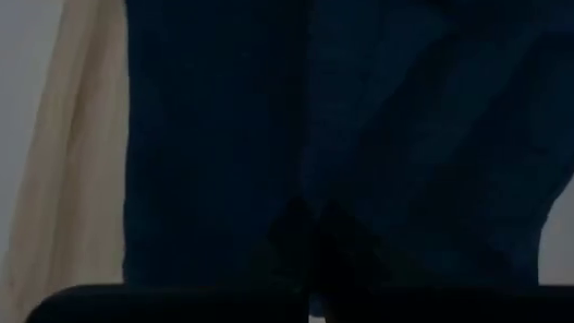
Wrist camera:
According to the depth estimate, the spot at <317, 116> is 6.1 inches from the camera.
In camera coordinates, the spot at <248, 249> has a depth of 6.1 inches.
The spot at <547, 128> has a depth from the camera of 6.4 inches.
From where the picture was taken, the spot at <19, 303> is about 5.9 inches away.
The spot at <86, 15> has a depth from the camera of 5.9 inches.
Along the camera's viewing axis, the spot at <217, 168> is 6.0 inches out.
